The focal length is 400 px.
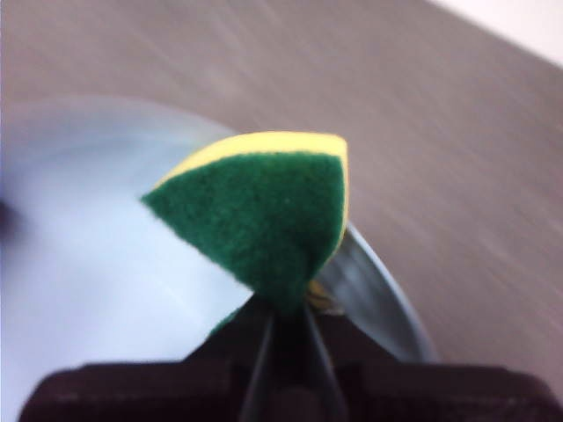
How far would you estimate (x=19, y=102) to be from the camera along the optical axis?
40.2 centimetres

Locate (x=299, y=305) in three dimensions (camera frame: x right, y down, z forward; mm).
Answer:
(3, 26, 109)

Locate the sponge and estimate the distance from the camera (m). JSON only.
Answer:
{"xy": [265, 215], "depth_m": 0.103}

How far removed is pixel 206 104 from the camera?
436 mm

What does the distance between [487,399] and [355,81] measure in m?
0.475

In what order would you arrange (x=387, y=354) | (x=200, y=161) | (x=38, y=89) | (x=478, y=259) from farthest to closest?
(x=38, y=89)
(x=478, y=259)
(x=200, y=161)
(x=387, y=354)

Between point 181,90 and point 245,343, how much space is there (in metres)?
0.404

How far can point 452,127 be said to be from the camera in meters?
0.469

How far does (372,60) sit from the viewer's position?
20.21 inches

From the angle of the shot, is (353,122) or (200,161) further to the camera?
(353,122)

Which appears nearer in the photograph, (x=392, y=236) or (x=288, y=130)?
(x=392, y=236)

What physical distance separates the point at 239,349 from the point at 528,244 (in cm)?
39.8

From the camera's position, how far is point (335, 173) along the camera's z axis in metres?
0.104

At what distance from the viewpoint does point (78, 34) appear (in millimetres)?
458

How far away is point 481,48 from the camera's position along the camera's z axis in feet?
1.839

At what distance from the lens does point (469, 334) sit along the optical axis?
33.9cm

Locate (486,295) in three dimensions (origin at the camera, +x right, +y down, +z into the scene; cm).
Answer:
(17.8, 7.8, 36.0)

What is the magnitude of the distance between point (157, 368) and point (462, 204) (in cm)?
40.6
